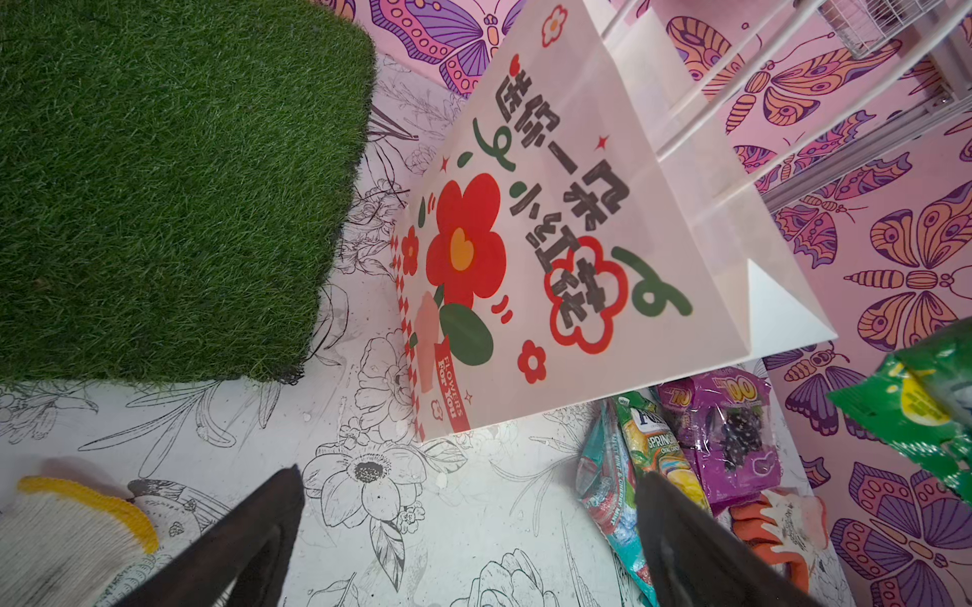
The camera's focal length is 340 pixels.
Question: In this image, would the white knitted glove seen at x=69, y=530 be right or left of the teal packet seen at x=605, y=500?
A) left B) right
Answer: A) left

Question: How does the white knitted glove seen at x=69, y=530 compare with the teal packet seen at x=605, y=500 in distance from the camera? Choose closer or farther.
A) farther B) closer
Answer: B) closer

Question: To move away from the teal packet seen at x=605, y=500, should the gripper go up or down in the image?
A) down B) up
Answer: B) up

